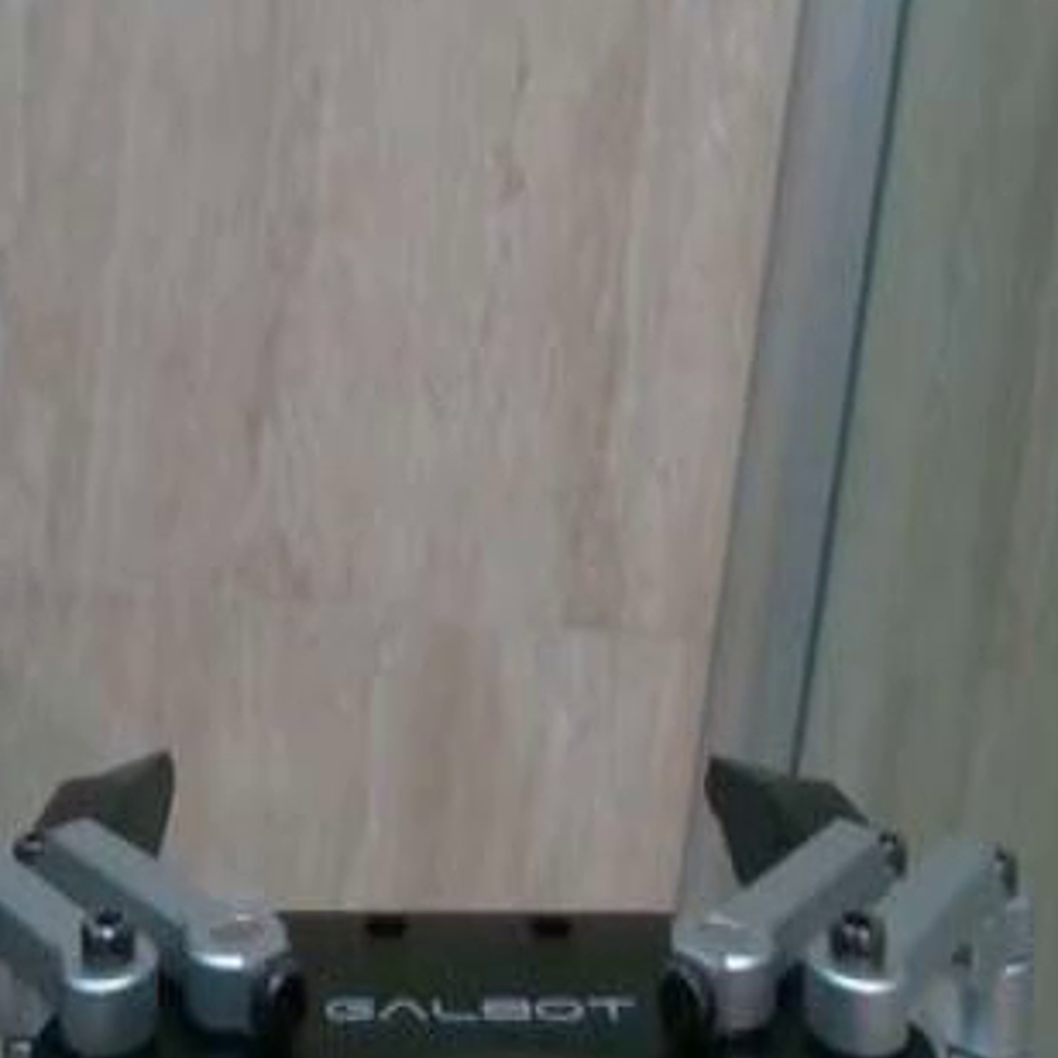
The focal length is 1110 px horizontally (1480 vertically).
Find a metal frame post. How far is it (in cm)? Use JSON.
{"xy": [822, 266], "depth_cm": 54.8}
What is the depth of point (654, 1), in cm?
55.0
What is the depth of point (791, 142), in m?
0.570
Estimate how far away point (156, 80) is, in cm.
48.7
